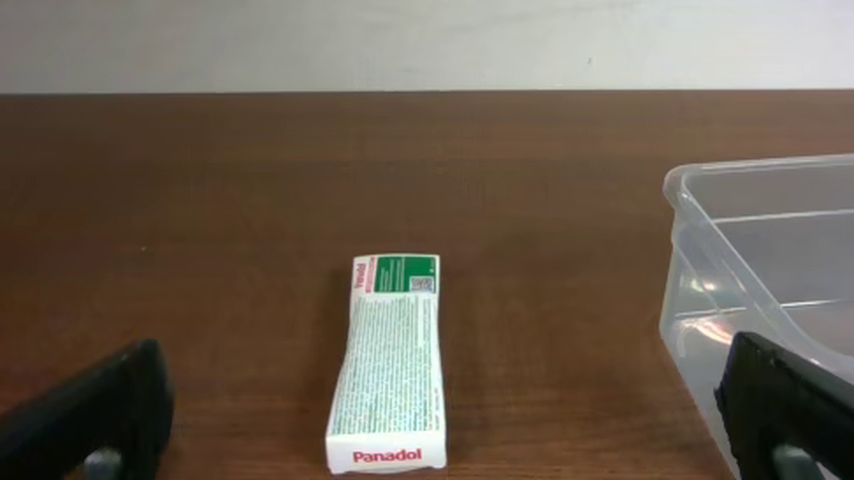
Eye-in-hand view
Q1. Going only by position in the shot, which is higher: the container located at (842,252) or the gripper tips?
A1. The container located at (842,252)

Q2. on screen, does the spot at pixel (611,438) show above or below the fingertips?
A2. Below

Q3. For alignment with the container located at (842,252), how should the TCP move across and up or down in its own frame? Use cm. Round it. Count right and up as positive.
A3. (22, -11)

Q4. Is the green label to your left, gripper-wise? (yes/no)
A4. Yes

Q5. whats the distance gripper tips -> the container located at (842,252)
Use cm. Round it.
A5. 32

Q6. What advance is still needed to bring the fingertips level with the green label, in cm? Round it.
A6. 19

